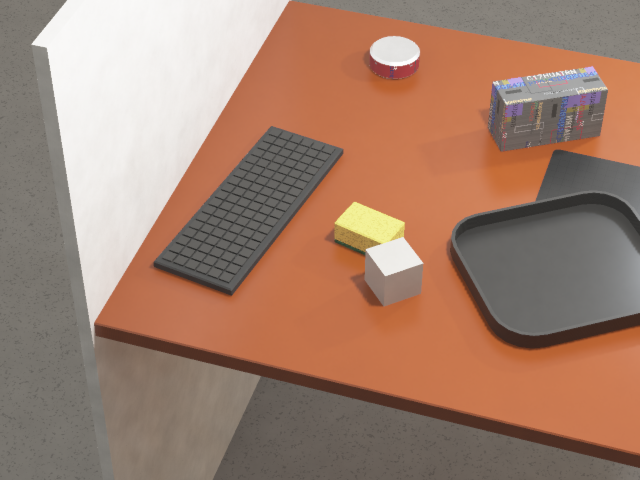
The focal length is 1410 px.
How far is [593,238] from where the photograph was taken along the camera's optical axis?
2086 millimetres

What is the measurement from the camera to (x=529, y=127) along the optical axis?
2.222m

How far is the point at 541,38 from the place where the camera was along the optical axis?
3856 millimetres

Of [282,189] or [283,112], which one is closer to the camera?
[282,189]

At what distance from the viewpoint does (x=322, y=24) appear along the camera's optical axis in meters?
2.505

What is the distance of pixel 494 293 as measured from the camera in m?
2.001

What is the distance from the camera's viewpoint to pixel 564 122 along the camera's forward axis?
2.233 meters

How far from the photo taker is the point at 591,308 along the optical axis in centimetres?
197.9

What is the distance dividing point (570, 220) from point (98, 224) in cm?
70.8

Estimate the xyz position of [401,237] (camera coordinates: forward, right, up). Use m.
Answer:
(2.070, 0.120, 0.004)

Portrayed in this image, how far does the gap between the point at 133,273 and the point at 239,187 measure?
22.6 cm

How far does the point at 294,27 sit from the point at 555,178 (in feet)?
1.920

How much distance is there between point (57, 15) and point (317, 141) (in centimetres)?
64.4

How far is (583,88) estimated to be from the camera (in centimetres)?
221.1

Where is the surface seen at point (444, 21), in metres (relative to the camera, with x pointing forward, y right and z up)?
(3.915, 0.346, 0.608)

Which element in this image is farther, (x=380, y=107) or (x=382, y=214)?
(x=380, y=107)

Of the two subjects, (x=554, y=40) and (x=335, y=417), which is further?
(x=554, y=40)
